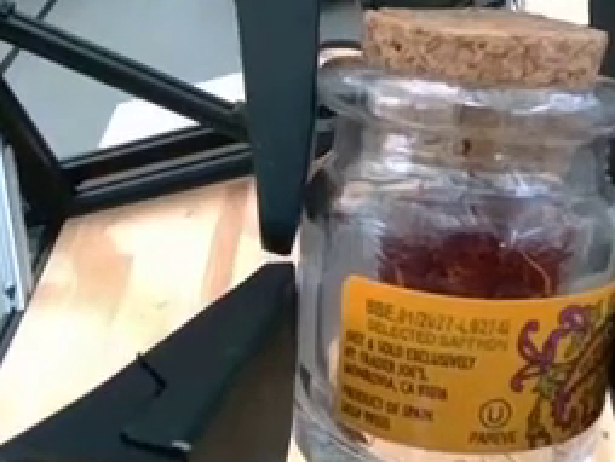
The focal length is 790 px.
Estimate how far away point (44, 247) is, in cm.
69.8
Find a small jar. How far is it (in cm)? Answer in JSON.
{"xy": [468, 214], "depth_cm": 8.8}
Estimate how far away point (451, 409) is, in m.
0.088
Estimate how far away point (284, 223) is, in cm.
10.1
